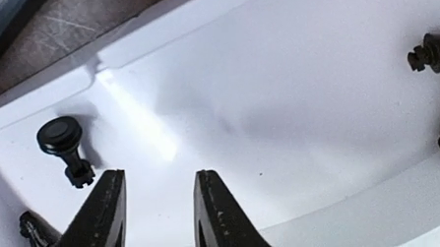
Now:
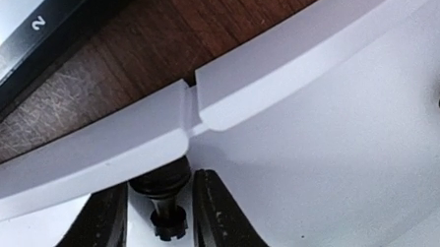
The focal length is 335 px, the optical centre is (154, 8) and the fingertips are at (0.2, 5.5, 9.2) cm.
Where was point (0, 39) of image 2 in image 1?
out of view
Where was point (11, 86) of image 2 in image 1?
out of view
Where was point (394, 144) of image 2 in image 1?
[357, 94]
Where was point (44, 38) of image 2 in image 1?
out of view
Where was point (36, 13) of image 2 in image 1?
out of view
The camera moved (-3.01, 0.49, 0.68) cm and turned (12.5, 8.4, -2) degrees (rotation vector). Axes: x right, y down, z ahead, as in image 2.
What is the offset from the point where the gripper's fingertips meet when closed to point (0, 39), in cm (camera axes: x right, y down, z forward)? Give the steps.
Same point in image 1: out of view, so can't triangulate
Depth by eye ≈ 8.6 cm
Right of the camera ≈ -4.3 cm
Down from the camera ≈ 0.9 cm
Offset = (right, down, depth) − fingertips = (-4.3, 0.9, 8.6) − (0.2, 5.5, 9.2) = (-4.5, -4.6, -0.6) cm
Would closing now pinch that exact spot? no
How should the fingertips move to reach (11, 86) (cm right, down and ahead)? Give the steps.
Same point in image 1: out of view, so can't triangulate
Depth by eye ≈ 8.8 cm
Right of the camera ≈ -4.1 cm
Down from the camera ≈ 2.2 cm
Offset = (right, down, depth) − fingertips = (-4.1, 2.2, 8.8) − (0.2, 5.5, 9.2) = (-4.3, -3.3, -0.4) cm
Would closing now pinch that exact spot? no
